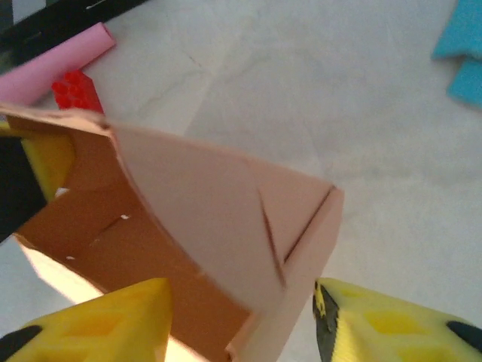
State whether the fingertips appear to the right or left of the small red plastic block located at [74, 92] in the image.
=> right
Looking through the camera, how would the small red plastic block located at [74, 92] have to move, left/right, up/down and forward/back, to end up at the pink roll located at [27, 82]? I need it in mm.
=> left by 51 millimetres, up by 13 millimetres, forward by 12 millimetres
